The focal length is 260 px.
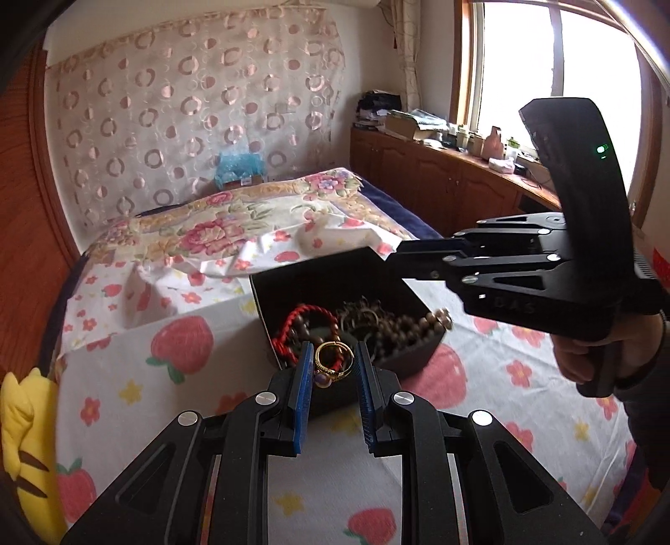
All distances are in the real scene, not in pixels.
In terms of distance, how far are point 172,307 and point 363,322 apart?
0.47m

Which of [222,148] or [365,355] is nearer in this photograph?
[365,355]

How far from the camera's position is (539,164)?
40.56 inches

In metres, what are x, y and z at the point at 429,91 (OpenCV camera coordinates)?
(0.750, -1.533, 1.515)

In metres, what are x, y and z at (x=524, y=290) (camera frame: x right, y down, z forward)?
(0.080, 0.002, 0.087)

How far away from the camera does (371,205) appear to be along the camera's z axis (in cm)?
113.1

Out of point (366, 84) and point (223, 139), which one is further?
point (366, 84)

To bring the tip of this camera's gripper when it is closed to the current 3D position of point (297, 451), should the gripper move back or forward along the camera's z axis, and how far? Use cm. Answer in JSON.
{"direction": "back", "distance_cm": 6.4}

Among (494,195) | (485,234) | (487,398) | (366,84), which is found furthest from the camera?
(366,84)

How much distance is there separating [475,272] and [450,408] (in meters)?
0.14

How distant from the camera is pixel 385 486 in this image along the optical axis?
14.3 cm

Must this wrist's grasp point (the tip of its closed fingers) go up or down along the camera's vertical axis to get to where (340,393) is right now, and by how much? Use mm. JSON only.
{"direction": "down", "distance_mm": 41}

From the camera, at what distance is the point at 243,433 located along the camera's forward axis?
0.06 metres

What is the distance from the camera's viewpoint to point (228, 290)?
26.33 inches

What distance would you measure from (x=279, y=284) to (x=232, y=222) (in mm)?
890

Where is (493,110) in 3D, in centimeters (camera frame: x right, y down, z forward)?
(115.4, -127.3, 128.8)

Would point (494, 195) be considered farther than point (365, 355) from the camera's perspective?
Yes

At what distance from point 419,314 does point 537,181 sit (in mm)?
1552

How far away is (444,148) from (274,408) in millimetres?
1732

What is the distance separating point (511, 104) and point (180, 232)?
2.15 meters

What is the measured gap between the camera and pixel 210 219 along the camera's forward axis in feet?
3.37

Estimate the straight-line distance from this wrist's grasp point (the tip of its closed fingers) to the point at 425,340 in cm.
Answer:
8.4

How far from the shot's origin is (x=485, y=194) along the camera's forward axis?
3.750ft

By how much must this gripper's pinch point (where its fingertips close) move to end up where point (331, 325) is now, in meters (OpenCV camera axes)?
(-0.003, 0.000, 0.092)

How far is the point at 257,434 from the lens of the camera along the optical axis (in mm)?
62

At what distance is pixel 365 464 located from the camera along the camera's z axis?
6.23 inches

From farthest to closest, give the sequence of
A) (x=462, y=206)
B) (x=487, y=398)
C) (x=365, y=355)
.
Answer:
(x=462, y=206) → (x=487, y=398) → (x=365, y=355)
